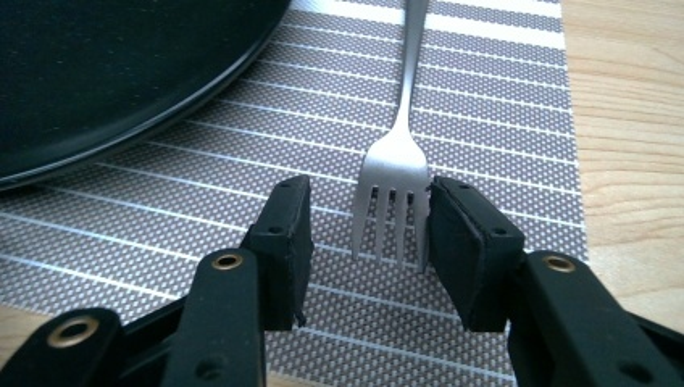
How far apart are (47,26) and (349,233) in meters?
0.158

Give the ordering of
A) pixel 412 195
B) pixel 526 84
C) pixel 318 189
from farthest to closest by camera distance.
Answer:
1. pixel 526 84
2. pixel 318 189
3. pixel 412 195

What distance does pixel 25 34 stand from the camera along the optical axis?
14.7 centimetres

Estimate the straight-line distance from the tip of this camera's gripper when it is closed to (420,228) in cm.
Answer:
2.1

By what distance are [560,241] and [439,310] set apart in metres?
0.047

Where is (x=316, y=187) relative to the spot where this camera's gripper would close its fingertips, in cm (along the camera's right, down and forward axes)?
(-1.7, -0.9, 0.8)

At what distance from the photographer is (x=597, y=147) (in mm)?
129

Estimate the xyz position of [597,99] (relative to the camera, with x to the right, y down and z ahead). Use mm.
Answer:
(104, -38, 141)

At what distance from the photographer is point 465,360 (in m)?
0.095

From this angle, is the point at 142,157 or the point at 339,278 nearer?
the point at 339,278

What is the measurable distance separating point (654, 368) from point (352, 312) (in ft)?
0.224

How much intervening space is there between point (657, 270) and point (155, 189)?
0.164 m

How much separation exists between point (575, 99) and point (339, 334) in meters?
0.130

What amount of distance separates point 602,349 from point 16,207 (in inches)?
6.37

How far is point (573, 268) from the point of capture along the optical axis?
2.56 inches

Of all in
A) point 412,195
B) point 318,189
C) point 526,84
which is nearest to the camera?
point 412,195

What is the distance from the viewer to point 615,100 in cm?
14.0

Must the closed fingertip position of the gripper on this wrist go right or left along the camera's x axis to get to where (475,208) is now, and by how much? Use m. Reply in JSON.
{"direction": "right", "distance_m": 0.021}

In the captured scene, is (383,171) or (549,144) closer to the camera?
(383,171)

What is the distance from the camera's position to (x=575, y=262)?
6.6 cm

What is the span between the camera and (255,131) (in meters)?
0.132

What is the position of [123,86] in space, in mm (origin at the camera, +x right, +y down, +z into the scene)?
(-82, -41, 132)

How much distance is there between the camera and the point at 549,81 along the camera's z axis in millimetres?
145

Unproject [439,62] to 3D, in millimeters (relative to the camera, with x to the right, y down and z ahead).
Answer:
(42, -56, 150)

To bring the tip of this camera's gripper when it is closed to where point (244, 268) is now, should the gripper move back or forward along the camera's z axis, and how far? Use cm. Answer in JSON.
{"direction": "back", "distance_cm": 4.6}

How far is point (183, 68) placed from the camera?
13.4 centimetres

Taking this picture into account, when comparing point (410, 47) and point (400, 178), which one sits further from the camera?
point (410, 47)
